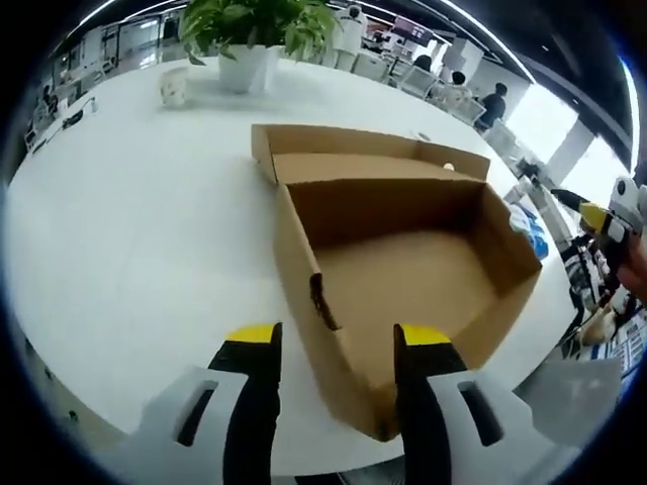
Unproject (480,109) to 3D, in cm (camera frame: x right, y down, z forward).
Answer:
(204.6, -172.0, 205.1)

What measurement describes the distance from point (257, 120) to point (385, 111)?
38.9cm

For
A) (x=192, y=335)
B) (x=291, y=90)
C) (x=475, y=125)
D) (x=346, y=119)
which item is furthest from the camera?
(x=475, y=125)

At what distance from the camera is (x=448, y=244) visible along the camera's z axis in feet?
0.900

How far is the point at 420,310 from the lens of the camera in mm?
202

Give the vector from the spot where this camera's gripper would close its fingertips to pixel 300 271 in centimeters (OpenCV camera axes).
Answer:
(-1.6, -2.9, -0.2)

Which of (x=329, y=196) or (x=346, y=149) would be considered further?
(x=346, y=149)

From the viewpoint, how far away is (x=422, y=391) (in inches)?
2.12

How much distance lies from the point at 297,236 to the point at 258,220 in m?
0.113

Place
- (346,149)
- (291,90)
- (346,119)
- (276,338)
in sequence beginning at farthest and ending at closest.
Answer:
(291,90) > (346,119) > (346,149) > (276,338)

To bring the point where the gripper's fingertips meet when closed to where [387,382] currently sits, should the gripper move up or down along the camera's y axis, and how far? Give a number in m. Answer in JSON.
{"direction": "down", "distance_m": 0.078}

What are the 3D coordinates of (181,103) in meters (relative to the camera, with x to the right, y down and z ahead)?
(-0.329, -0.284, 0.313)

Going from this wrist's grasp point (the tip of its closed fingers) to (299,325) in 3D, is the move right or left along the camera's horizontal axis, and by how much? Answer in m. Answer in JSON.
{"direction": "left", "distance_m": 0.024}

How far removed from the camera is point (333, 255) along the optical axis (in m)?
0.211

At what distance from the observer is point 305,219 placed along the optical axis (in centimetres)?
17.0

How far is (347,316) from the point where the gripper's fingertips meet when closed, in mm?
61

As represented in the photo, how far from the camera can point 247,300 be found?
164 mm

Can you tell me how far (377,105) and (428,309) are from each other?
586 millimetres

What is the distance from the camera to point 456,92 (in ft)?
7.111

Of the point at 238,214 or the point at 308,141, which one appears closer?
the point at 238,214

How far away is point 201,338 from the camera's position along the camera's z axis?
0.132 metres

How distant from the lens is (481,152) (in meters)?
0.698

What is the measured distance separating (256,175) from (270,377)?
234mm

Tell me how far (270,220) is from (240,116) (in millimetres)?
252

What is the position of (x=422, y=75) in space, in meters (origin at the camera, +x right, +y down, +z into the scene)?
(1.168, -2.076, 2.045)

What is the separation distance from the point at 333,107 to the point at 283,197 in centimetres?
41.9

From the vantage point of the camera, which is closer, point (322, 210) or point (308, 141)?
point (322, 210)
